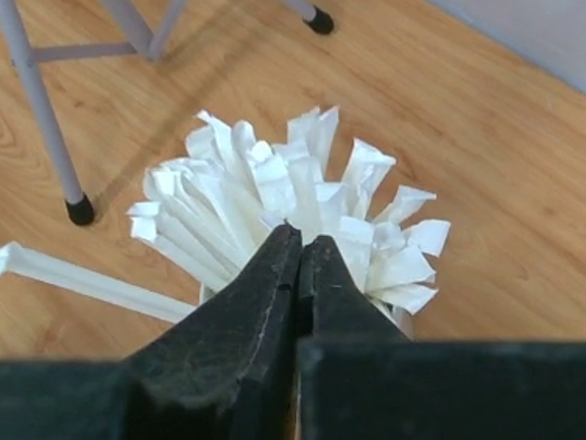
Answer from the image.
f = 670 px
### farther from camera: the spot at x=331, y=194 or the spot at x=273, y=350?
It's the spot at x=331, y=194.

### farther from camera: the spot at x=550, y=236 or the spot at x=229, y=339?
It's the spot at x=550, y=236.

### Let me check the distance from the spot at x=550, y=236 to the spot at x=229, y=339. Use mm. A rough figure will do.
They're about 440 mm apart.

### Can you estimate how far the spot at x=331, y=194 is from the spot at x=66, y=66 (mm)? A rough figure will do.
That's roughly 433 mm.

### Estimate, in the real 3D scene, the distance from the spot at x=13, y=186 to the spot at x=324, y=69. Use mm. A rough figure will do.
About 289 mm apart.

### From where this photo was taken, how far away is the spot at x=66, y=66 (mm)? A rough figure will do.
That's 626 mm.

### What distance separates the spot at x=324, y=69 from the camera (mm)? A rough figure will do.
Close to 569 mm.

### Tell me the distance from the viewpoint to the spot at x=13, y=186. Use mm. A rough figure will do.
It's 593 mm away.

